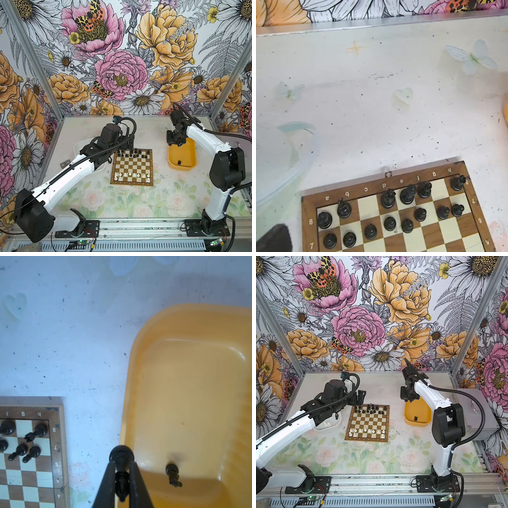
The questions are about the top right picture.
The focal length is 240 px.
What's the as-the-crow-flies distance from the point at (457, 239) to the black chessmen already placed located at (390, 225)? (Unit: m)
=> 0.093
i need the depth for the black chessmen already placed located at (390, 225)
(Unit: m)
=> 0.325
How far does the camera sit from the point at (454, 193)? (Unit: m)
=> 0.353
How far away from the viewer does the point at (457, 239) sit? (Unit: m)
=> 0.327
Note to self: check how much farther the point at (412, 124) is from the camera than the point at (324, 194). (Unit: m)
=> 0.073
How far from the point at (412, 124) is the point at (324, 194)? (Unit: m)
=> 0.172
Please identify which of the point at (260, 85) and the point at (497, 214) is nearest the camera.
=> point at (497, 214)
